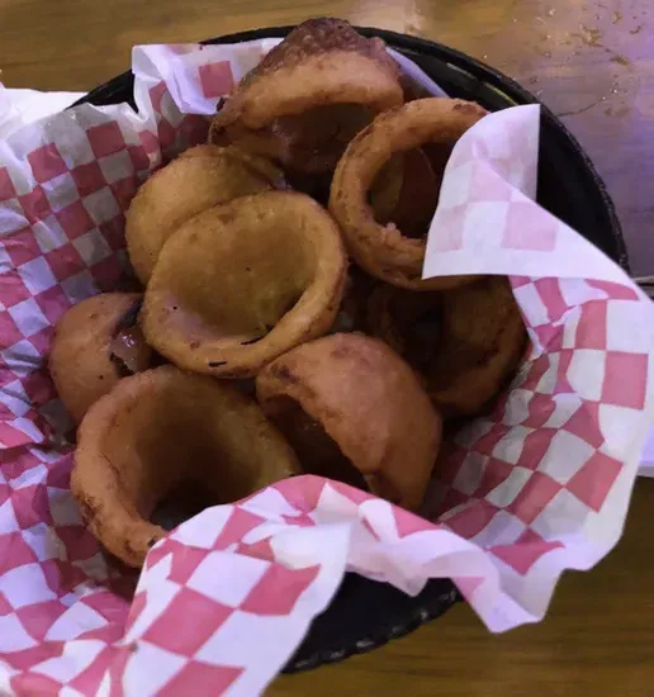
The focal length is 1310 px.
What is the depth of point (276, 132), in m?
0.536
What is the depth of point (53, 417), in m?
0.537
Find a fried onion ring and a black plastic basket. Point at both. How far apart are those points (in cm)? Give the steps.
Fried onion ring: pixel (170, 454), depth ~ 51.6 cm
Black plastic basket: pixel (559, 194), depth ~ 51.0 cm
Offset across the image ~ 18.3 cm
Depth offset = 51.6 - 51.0 = 0.6 cm
Distance = sqrt(offset across the image**2 + depth offset**2) = sqrt(18.3**2 + 0.6**2) = 18.3 cm
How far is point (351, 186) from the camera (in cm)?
49.4
